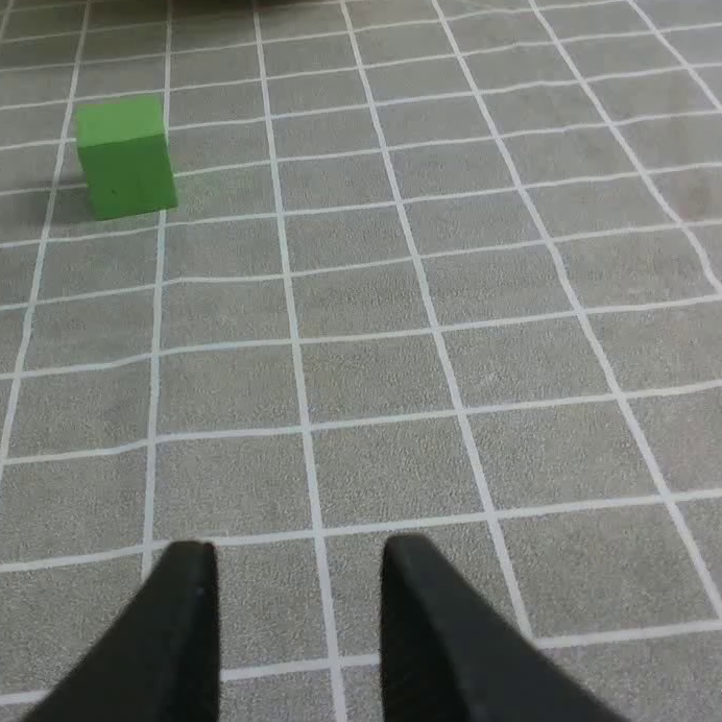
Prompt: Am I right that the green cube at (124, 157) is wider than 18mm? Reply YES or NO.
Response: YES.

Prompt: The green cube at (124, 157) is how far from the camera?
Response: About 38.5cm.

